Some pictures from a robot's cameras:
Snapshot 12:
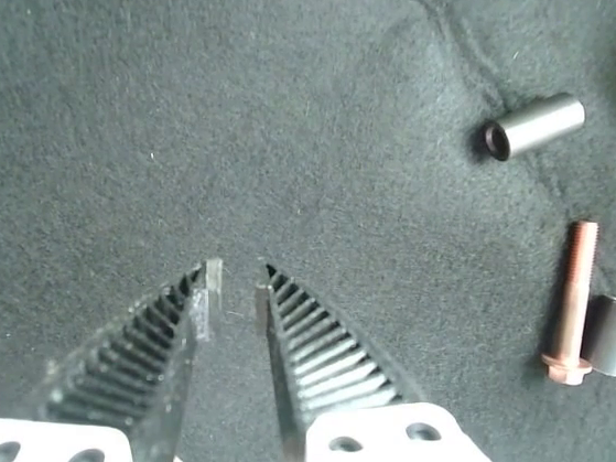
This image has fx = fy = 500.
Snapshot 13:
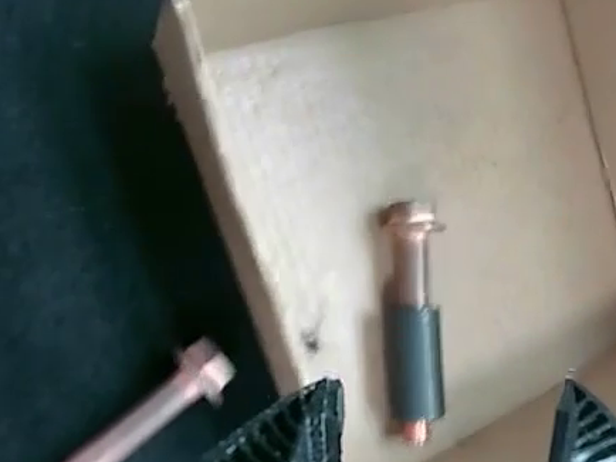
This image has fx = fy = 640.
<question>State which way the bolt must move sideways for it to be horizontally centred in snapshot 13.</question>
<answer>right</answer>
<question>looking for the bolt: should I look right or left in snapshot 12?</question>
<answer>right</answer>
